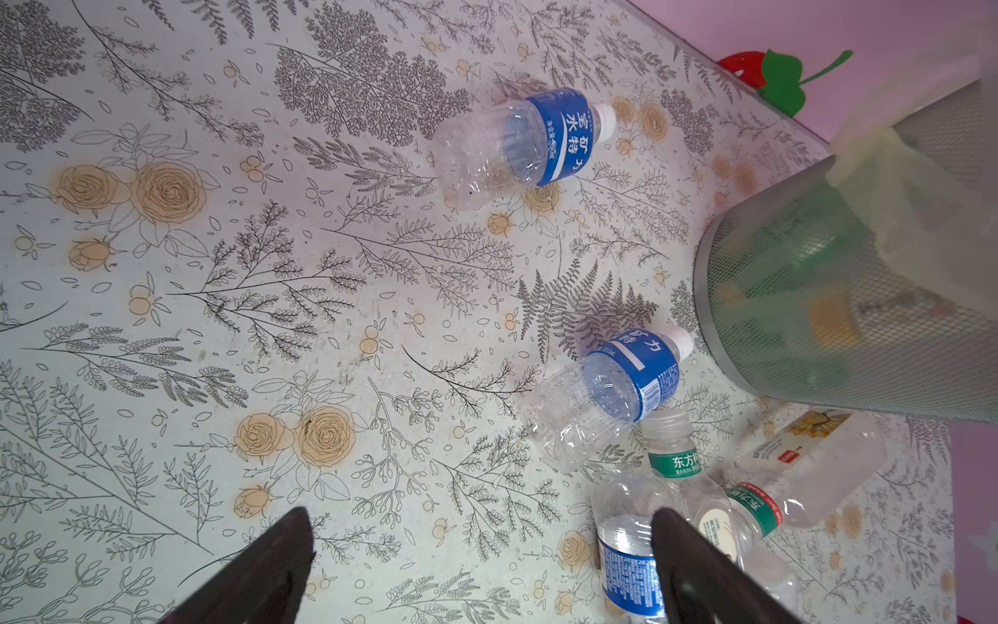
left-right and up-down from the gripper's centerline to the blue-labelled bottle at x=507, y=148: right 20 mm / up 83 mm
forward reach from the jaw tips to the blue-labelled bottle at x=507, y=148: 218 mm
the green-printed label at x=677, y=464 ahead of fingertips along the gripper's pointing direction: 153 mm
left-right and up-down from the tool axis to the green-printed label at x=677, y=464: right 166 mm / down 142 mm
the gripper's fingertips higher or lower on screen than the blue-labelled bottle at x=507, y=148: lower
